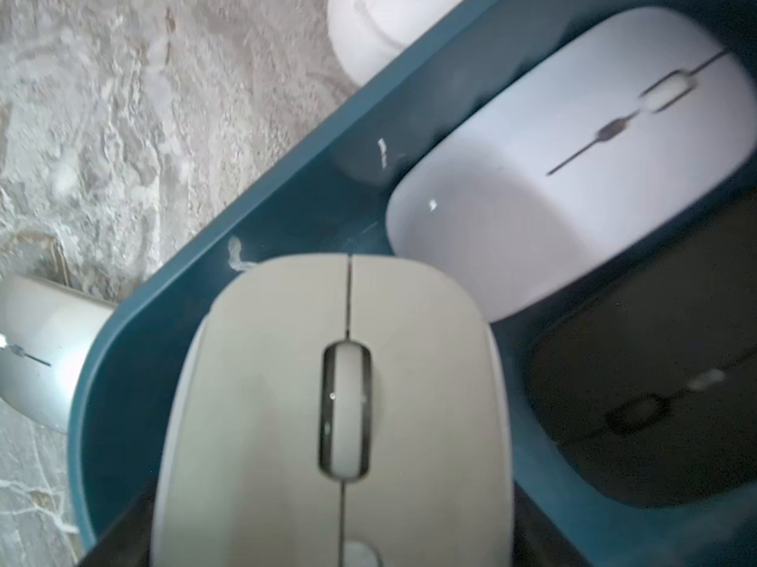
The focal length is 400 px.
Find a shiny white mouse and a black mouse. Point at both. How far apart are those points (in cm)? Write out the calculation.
Shiny white mouse: at (46, 321), depth ≈ 17.9 cm
Black mouse: at (752, 344), depth ≈ 10.3 cm
Gap in the image plane ≈ 23.5 cm
Depth gap = 17.9 - 10.3 = 7.6 cm
Straight-line distance = sqrt(gap in the image plane^2 + depth gap^2) = sqrt(23.5^2 + 7.6^2) = 24.7 cm
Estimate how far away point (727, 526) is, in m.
0.12
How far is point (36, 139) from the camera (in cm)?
21.2
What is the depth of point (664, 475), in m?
0.11
